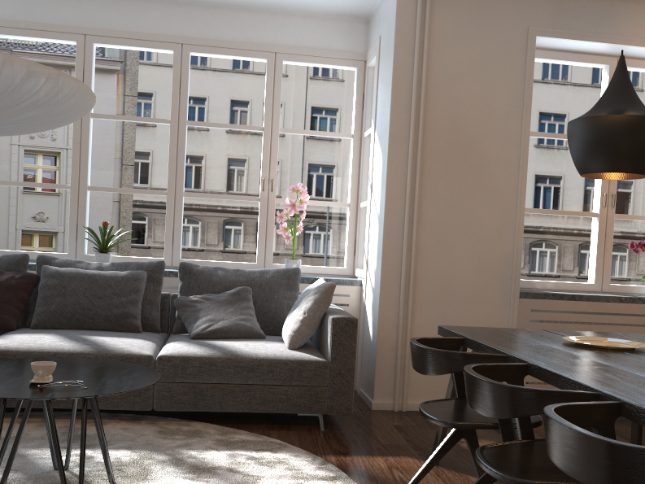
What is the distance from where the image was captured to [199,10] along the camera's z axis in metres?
5.42

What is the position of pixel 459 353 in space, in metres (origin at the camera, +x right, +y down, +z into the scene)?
(0.52, 0.42, 2.70)

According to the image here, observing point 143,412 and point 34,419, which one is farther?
point 143,412

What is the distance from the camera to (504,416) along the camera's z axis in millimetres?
2065

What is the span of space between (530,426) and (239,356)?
1.89 metres

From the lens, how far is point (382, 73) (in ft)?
16.2

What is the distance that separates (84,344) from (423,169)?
2.33 m

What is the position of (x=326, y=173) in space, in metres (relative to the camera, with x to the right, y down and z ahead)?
(0.34, -5.52, 58.65)

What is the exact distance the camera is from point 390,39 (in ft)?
15.6

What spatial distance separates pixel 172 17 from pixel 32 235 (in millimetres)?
57976

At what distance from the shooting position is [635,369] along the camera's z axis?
2.43 meters

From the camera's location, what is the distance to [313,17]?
18.1 feet

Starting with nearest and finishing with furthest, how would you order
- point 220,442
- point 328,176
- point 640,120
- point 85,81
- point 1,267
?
point 640,120, point 220,442, point 1,267, point 85,81, point 328,176

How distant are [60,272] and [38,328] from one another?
1.26 feet

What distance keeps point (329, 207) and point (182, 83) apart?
53115 millimetres

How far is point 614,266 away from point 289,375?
49628 millimetres

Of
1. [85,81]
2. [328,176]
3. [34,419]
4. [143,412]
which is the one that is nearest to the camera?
[34,419]

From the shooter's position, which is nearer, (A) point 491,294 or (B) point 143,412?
(B) point 143,412

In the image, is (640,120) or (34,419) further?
(34,419)

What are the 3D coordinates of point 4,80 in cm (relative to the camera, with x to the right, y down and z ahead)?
(-112, -57, 258)

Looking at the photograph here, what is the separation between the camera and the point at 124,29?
17.5 feet

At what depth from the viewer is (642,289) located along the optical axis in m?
5.11

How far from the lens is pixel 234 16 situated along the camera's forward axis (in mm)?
5449
